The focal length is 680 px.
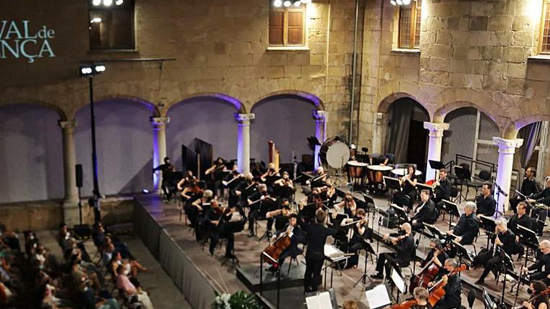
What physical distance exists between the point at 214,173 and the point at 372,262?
5.07m

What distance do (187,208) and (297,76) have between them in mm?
6264

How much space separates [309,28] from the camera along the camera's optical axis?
19.7m

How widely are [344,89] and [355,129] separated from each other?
1288mm

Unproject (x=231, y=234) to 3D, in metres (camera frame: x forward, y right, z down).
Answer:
(14.19, -0.91, 1.68)

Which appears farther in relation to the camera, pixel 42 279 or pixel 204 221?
pixel 204 221

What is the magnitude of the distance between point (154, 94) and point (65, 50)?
8.68 feet

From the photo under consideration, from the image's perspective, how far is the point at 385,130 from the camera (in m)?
20.3

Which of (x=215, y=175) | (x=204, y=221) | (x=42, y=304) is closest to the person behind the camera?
(x=42, y=304)

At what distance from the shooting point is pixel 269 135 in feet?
71.6

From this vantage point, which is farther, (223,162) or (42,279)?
(223,162)

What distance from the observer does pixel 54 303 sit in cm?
1142

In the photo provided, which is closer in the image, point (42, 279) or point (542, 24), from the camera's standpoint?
point (42, 279)

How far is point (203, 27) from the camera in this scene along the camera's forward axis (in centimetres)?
1846

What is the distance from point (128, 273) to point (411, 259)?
5.30 m

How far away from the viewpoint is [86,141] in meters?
19.2

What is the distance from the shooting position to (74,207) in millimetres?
18226

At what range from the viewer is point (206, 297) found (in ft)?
41.2

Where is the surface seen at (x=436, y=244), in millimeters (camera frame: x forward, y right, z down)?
(11336, 2643, 1490)

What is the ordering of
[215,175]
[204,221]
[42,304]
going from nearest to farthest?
[42,304]
[204,221]
[215,175]

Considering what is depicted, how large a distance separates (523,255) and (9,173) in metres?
13.2

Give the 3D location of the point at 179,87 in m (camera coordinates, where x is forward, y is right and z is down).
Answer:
(18.60, -2.64, -1.84)

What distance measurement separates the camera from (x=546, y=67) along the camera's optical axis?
14588 millimetres
